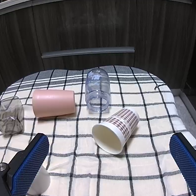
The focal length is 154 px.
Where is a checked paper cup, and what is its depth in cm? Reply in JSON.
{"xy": [116, 129], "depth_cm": 26.8}
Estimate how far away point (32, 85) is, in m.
0.508
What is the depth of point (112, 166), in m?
0.275
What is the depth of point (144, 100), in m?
0.432
